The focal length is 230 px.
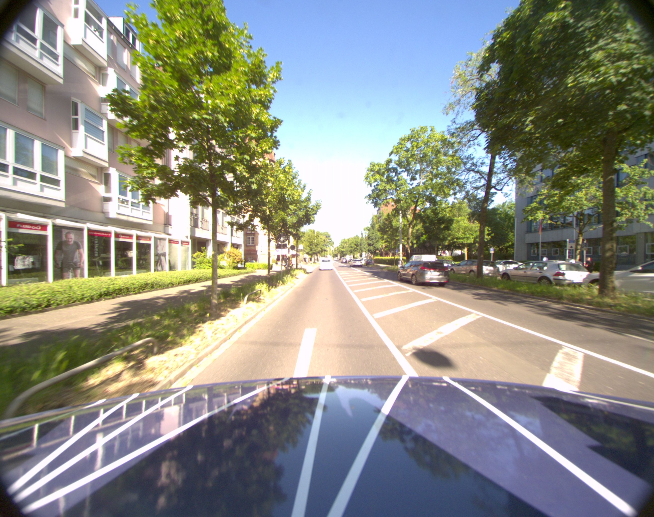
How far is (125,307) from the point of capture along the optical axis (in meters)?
6.94

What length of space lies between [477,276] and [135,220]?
21.4 metres

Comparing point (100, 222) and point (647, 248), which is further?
point (647, 248)

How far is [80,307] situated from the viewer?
6.50m

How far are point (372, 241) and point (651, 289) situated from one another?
3611 centimetres

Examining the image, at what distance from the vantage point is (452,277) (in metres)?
11.3

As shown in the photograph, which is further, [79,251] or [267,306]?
[79,251]

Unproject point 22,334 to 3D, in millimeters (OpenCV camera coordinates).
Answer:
(-6065, 1444, 4553)

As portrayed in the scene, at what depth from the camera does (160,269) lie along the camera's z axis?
15128 millimetres

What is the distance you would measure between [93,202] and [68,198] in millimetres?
1249

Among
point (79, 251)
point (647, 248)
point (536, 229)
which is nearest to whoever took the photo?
point (79, 251)

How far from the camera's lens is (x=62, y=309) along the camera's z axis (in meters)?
6.08

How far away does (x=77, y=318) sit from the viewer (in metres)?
5.71

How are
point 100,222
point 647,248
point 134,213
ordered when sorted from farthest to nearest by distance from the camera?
point 647,248
point 134,213
point 100,222

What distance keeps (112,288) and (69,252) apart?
4567 mm

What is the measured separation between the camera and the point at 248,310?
6.85 m

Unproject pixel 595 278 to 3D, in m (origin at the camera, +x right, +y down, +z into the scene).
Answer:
(10.75, 0.68, 9.24)

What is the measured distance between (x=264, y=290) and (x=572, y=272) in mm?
13974

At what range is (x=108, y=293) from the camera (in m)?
7.40

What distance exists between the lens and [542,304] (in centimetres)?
855

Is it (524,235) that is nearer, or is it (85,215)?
(85,215)

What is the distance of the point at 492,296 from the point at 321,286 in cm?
856

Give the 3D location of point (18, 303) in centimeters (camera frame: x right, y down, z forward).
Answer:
(-741, 101, 549)
